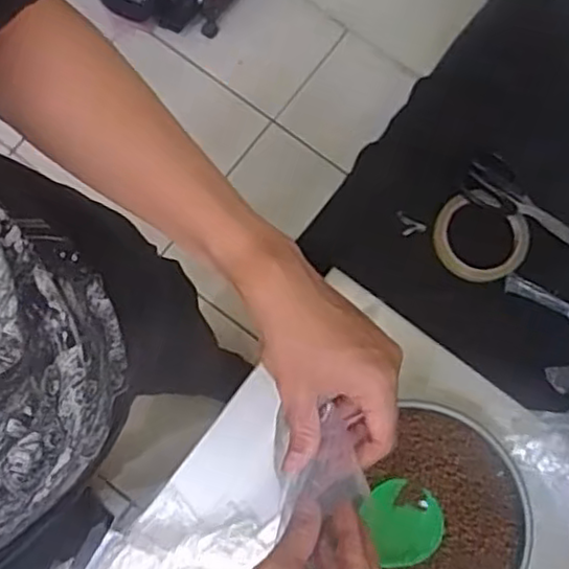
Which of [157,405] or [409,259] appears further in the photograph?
[157,405]

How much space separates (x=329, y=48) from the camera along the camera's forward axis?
4.793 ft

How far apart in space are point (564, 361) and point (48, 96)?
1.809 ft

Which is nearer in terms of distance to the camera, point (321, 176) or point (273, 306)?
point (273, 306)

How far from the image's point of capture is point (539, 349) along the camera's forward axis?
70.7cm

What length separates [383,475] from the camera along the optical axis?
2.067 ft

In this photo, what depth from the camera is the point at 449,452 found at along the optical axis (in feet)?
2.001

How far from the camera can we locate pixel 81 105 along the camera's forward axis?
1.309ft

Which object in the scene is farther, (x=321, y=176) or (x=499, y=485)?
(x=321, y=176)

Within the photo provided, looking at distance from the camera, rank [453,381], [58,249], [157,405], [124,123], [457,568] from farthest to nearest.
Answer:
[157,405] → [453,381] → [457,568] → [58,249] → [124,123]

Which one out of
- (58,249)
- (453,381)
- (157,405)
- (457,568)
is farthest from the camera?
(157,405)

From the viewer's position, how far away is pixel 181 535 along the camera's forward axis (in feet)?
2.207

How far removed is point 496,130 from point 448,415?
0.313m

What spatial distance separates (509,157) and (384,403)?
40.5cm

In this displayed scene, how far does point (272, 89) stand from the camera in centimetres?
147.0

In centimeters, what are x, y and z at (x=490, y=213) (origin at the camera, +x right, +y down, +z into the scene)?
(21.4, -7.4, 72.1)

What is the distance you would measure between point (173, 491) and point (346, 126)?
38.08 inches

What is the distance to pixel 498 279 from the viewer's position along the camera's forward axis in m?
0.716

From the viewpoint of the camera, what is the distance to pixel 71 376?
416mm

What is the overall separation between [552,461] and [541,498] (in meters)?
0.037

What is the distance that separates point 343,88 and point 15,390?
122.8 cm

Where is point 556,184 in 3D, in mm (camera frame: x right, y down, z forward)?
(284, -104, 718)

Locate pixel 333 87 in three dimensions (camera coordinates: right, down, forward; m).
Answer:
(0.103, -0.418, 1.457)
